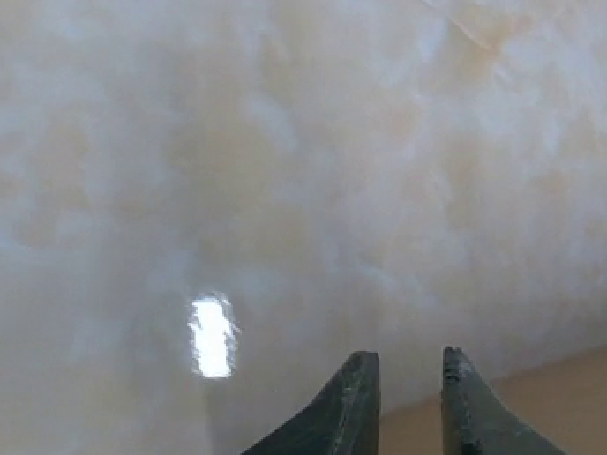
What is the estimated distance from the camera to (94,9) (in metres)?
0.222

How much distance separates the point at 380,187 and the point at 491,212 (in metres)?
0.062

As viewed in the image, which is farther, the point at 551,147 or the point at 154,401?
the point at 551,147

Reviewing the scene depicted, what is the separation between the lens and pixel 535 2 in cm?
32.7

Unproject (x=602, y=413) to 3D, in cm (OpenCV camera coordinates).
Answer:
(10.1, 6.3, 21.7)

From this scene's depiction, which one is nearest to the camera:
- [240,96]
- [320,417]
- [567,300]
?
[320,417]

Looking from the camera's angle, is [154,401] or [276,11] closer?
[154,401]

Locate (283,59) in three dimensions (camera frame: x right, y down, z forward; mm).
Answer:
(-6, -59, 253)

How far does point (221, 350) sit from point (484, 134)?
5.99 inches

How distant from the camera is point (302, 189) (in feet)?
0.828

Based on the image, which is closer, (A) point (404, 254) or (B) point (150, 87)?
(B) point (150, 87)

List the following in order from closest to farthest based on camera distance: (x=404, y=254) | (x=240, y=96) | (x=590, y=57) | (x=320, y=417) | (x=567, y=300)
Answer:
(x=320, y=417), (x=240, y=96), (x=404, y=254), (x=567, y=300), (x=590, y=57)

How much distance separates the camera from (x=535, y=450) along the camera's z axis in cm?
8.5

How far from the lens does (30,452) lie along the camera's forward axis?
0.201 m

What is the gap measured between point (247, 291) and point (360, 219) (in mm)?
55

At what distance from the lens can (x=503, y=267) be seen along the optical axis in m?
0.302

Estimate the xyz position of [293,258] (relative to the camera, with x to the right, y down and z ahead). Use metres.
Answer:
(-0.003, 0.011, 0.248)

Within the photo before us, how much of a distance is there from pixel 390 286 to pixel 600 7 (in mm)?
205

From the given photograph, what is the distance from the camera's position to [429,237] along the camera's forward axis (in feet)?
0.924

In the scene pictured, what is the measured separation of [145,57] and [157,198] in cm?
4.4

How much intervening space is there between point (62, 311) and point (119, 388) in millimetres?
28

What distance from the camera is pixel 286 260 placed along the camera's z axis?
0.247 metres

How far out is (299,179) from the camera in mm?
252
